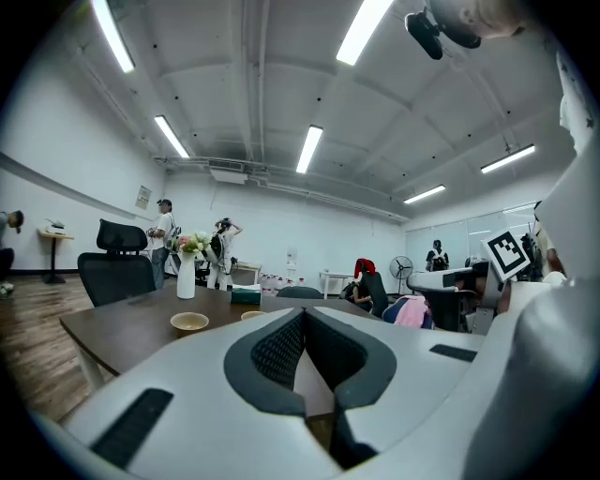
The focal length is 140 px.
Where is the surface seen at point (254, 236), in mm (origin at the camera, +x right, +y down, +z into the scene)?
(-1178, -55, 3496)

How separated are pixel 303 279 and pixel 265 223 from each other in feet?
5.666

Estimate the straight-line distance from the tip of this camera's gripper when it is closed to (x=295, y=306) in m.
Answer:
0.734

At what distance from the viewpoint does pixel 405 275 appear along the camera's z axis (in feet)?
12.662

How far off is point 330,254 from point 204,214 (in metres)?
3.531

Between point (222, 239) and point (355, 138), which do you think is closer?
point (222, 239)

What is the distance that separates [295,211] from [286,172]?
106.0cm

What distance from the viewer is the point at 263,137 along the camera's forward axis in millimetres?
2691

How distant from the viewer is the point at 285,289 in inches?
46.01

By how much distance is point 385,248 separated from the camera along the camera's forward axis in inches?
166.05

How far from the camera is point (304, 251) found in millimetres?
3677

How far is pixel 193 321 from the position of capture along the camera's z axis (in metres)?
0.358

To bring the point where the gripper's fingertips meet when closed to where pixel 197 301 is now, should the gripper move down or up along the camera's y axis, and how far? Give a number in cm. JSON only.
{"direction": "down", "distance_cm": 25.3}

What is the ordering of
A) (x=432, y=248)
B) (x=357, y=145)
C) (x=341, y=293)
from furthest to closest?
1. (x=432, y=248)
2. (x=357, y=145)
3. (x=341, y=293)

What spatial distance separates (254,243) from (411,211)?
17.287 ft

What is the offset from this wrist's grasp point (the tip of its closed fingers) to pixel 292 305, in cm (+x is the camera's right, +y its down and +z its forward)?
(-5.4, 33.2, 66.8)

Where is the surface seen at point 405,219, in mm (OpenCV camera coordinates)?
(3529, -644, 4141)

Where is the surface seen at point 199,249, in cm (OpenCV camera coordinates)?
(-49.9, 5.4, 60.9)

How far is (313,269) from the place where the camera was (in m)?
3.634

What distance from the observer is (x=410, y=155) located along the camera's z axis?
2.634 meters

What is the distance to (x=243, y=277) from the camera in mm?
3317

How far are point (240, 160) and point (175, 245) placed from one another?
281.7 cm

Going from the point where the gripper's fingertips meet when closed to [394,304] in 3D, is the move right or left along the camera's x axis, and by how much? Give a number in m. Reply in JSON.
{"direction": "right", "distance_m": 0.744}

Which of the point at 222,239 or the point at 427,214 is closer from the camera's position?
the point at 222,239

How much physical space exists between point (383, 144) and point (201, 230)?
4744mm

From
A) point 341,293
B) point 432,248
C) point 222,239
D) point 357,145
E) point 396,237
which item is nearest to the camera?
point 222,239

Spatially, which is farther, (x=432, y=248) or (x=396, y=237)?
(x=396, y=237)
